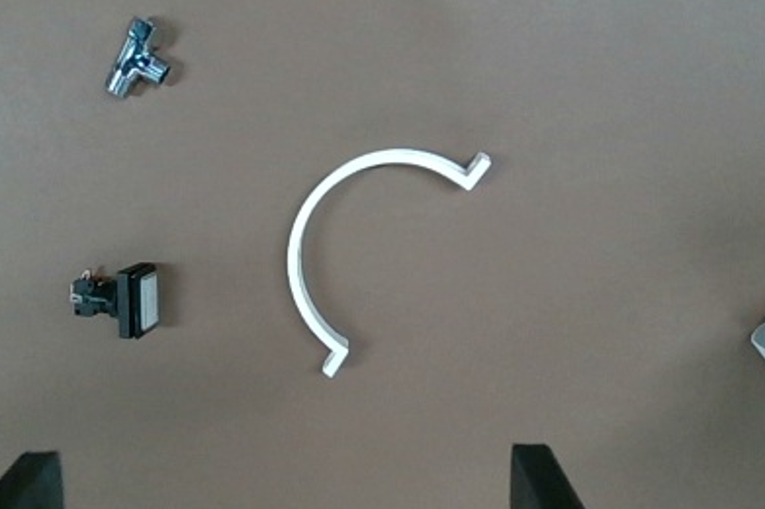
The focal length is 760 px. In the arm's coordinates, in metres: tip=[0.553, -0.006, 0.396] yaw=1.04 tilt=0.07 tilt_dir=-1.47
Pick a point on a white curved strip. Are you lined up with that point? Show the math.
White curved strip: at (392, 157)
Going straight down, the gripper lands at: (353, 192)
Offset right in the image ≈ 0.028 m
Offset up in the image ≈ 0.026 m
Image right, in the arm's axes = (cos(yaw), sin(yaw)) = (cos(1.04), sin(1.04)) = (0.506, 0.862)
Image up, in the arm's axes = (-sin(yaw), cos(yaw)) = (-0.862, 0.506)
Move = offset right · image right + offset up · image up = 0.028 · (0.506, 0.862) + 0.026 · (-0.862, 0.506) = (-0.008, 0.037) m
New position = tip + move = (0.553, -0.006) + (-0.008, 0.037) = (0.545, 0.031) m
Distance to move = √((-0.008)² + 0.037²) = 0.038 m
Lined up (within 0.02 m)? 0.038 ≥ 0.02, so no
